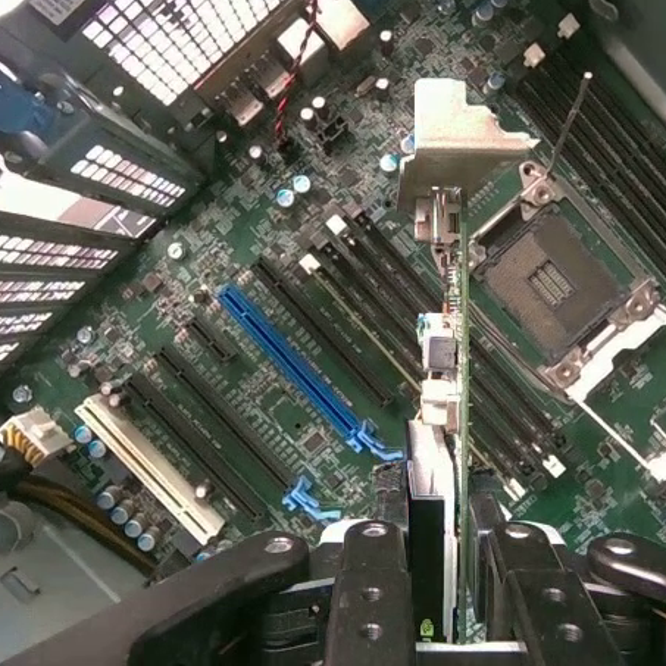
Could you tell me the width of the empty CPU socket at (x=557, y=275)?
Approximately 0.061 metres.
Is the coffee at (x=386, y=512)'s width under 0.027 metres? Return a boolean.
I'd need a view that shows the coffee, and this one doesn't.
